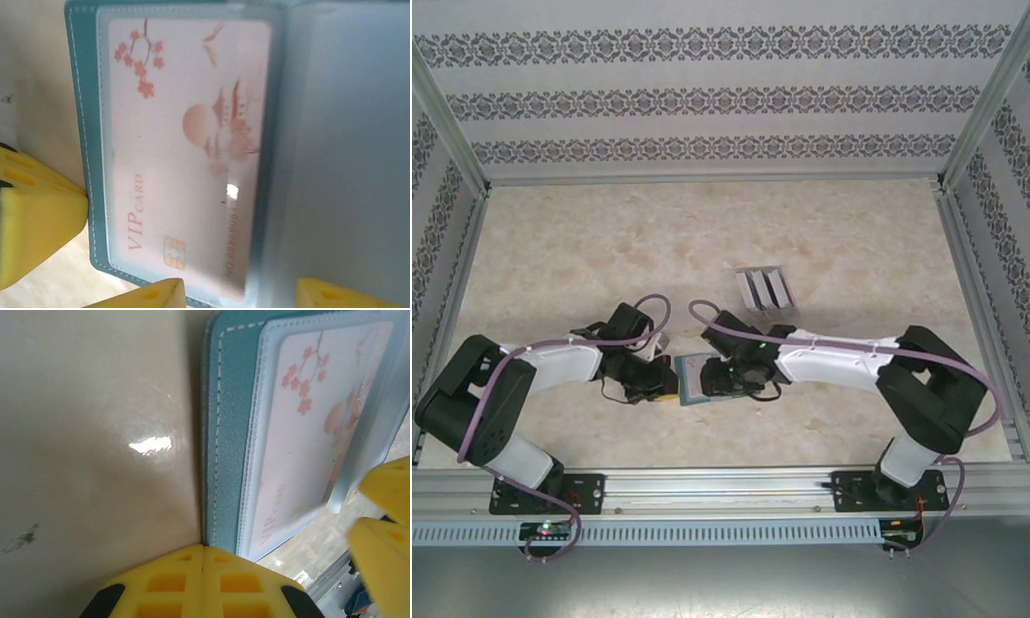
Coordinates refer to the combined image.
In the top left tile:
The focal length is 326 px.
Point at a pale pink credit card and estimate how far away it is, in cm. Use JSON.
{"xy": [190, 134], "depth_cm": 10.2}
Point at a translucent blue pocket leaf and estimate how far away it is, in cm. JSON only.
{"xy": [386, 159], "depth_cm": 8.3}
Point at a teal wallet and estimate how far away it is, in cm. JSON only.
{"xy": [92, 134], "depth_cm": 12.0}
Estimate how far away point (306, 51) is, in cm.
8.3
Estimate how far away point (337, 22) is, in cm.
8.0
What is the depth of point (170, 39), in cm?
9.9
